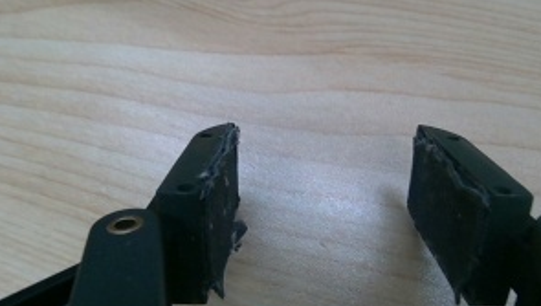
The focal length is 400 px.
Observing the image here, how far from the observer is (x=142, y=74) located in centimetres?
13.8

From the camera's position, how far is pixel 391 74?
0.135 metres

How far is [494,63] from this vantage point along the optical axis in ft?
0.445

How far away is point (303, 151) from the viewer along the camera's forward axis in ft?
0.402

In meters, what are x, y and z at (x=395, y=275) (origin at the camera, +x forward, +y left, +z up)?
(0.105, -0.033, -0.033)

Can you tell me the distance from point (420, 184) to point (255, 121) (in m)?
0.056

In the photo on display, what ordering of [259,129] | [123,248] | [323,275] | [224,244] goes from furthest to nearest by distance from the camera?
[259,129]
[323,275]
[224,244]
[123,248]

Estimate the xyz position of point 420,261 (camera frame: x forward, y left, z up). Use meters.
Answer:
(0.106, -0.041, -0.029)

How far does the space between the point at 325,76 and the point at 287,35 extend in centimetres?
2.3

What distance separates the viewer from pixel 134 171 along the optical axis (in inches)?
4.78

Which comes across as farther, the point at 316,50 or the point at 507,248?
the point at 316,50

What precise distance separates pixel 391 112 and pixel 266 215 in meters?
0.053

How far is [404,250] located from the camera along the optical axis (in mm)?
107

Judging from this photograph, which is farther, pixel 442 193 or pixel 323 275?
pixel 323 275

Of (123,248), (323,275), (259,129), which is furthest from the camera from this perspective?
(259,129)

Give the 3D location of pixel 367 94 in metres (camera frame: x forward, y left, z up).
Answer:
(0.131, -0.033, 0.020)

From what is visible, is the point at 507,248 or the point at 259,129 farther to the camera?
the point at 259,129

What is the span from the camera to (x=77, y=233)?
11.4cm

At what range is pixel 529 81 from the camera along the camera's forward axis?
0.131 m

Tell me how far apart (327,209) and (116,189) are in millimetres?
62

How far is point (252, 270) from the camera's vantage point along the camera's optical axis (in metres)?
0.107
